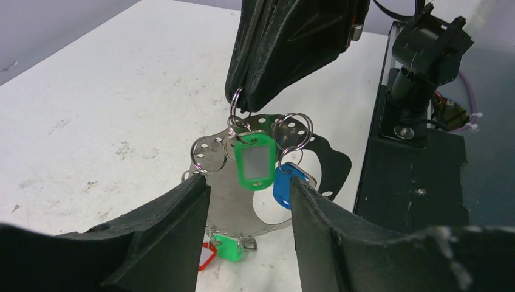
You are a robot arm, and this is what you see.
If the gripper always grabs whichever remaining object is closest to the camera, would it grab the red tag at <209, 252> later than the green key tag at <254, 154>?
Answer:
Yes.
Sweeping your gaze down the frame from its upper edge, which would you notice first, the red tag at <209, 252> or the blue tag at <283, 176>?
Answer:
The blue tag.
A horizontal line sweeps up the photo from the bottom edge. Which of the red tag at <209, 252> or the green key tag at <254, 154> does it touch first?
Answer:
The red tag.
